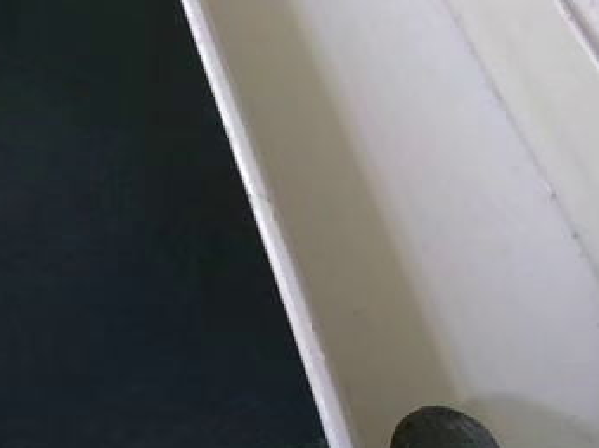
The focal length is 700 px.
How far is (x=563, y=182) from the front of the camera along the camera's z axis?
0.135 m

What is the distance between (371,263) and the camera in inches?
5.43

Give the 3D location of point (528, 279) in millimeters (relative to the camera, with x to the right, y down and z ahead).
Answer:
(44, 11, 132)

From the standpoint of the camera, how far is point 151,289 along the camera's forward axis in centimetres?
16.9

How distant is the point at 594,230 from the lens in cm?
12.9

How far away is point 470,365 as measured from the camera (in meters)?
0.124

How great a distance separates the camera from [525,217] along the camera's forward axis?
0.137 meters

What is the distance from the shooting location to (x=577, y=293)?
0.128 m

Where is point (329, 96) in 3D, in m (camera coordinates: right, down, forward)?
(0.007, -0.029, 0.159)

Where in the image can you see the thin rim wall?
(279,251)

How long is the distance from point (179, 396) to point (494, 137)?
90mm

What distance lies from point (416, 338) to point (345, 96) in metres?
0.059

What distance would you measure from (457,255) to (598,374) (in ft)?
0.111

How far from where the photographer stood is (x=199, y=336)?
162 millimetres

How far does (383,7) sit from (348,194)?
0.158 ft
